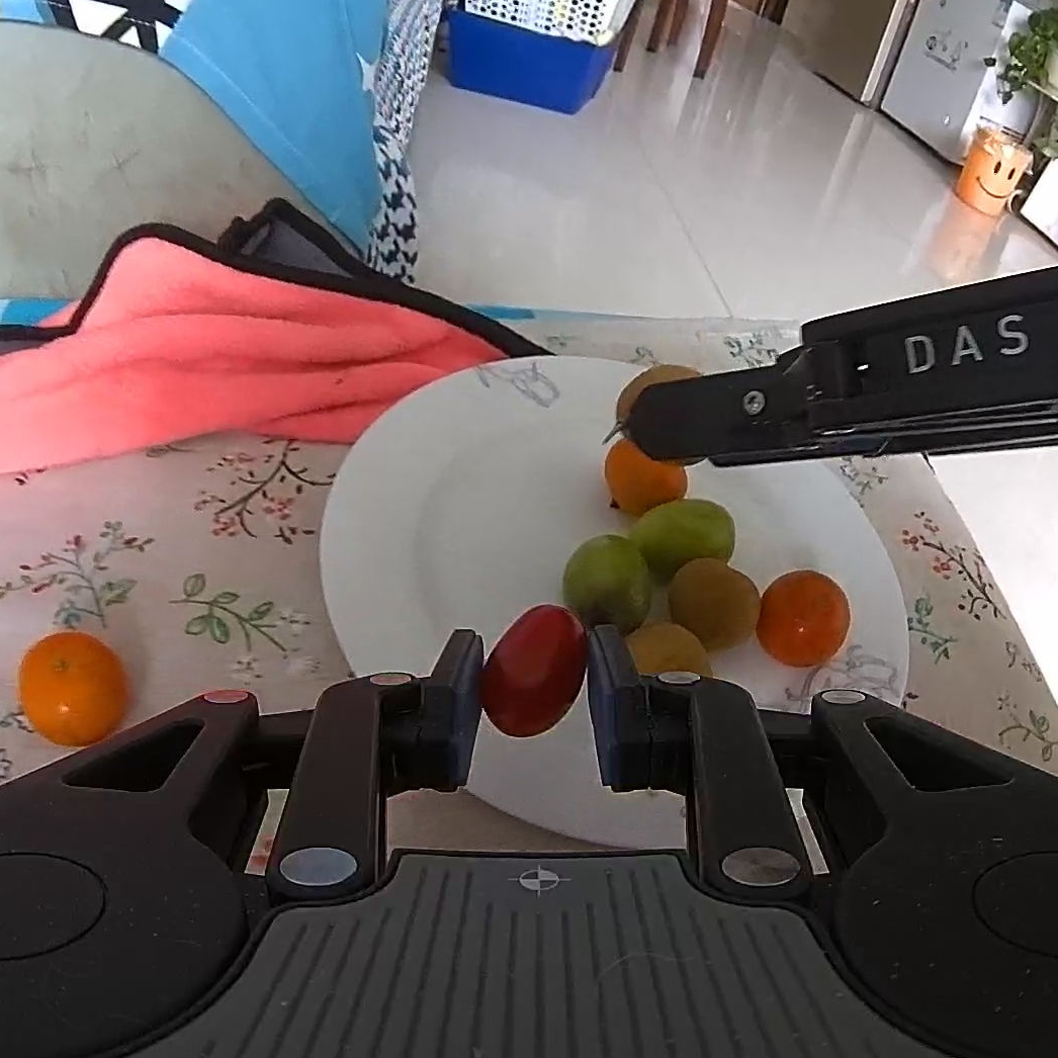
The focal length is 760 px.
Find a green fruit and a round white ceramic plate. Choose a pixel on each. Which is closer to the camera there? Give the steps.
Green fruit: pixel (604, 580), depth ≈ 22.4 cm
Round white ceramic plate: pixel (464, 502), depth ≈ 26.3 cm
Depths: 22.4 < 26.3
Closer to the camera: green fruit
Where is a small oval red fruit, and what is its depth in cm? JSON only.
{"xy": [531, 681], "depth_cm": 13.6}
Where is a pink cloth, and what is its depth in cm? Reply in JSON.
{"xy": [183, 347], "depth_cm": 26.2}
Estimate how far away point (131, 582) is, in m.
0.219
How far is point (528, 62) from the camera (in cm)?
153.4
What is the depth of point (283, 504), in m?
0.255
